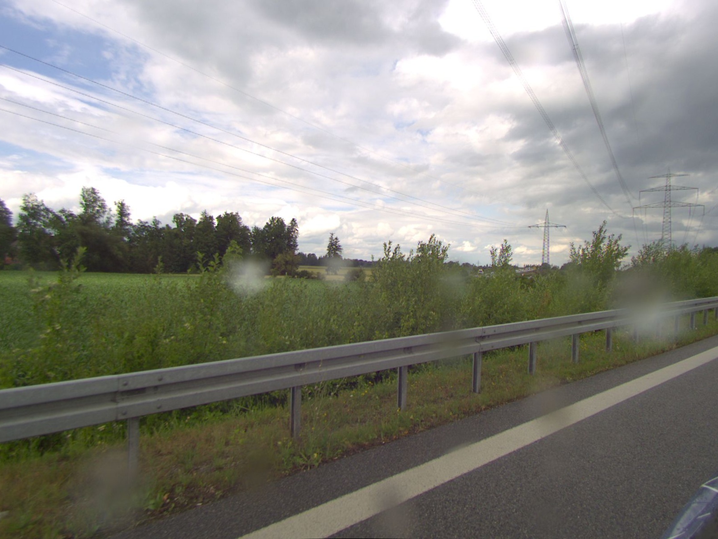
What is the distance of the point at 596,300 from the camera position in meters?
13.4

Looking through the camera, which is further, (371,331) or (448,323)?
(448,323)

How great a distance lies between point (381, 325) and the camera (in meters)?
7.76

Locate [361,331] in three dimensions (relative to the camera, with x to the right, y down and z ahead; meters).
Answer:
(0.04, 0.94, 7.03)

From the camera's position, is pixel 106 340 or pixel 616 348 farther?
pixel 616 348

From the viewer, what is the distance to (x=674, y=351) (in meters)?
7.88

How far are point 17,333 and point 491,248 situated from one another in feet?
83.3

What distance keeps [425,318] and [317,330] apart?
2.19m

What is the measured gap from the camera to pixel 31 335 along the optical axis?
23.9 m

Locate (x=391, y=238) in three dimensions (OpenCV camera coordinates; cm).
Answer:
(71, -65, 971)

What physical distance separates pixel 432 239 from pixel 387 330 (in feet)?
20.5

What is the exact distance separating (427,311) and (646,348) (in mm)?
3840

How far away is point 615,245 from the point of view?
60.3ft

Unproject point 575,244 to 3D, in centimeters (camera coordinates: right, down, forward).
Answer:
(928, -105, 1913)

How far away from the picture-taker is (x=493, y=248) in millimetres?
14419

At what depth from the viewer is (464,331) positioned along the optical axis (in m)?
9.08

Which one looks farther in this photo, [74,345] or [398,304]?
[398,304]

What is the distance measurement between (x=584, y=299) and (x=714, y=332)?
141 inches

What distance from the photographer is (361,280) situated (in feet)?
40.2

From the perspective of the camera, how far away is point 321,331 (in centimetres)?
691

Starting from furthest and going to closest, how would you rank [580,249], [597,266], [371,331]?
[580,249], [597,266], [371,331]

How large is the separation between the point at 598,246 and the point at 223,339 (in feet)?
51.5

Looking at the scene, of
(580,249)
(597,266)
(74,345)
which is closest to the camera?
(74,345)
